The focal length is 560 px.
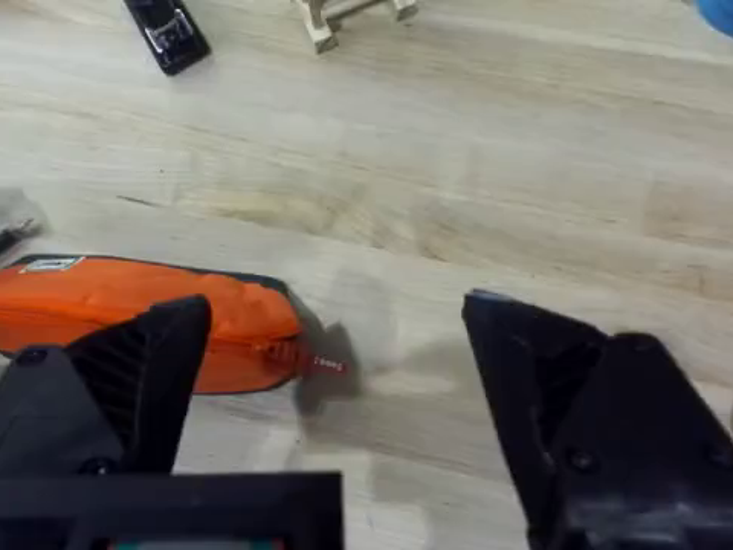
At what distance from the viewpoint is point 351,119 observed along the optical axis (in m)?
0.419

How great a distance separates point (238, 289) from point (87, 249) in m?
0.151

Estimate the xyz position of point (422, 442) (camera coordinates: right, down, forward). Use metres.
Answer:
(0.036, 0.111, 0.376)

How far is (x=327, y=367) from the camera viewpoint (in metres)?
0.387

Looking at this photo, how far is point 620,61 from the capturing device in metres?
0.419

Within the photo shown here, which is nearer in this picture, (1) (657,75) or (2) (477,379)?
(2) (477,379)

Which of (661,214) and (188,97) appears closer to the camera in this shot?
(661,214)

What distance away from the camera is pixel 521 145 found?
1.346 ft

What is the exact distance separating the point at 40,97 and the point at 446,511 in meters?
0.438

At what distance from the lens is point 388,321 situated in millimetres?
391

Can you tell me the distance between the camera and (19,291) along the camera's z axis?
1.046 ft

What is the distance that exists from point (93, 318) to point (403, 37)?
0.992 ft

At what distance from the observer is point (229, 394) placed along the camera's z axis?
0.378 metres

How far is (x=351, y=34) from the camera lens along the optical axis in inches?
17.01

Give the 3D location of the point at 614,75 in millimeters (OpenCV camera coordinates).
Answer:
(181, -146, 418)

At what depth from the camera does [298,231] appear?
1.330 ft

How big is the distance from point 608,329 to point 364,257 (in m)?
0.171

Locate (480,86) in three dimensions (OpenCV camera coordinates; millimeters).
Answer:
(84, -141, 420)

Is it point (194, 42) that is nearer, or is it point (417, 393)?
point (417, 393)

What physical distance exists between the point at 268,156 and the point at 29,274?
18.1 centimetres

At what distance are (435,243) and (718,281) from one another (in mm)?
188
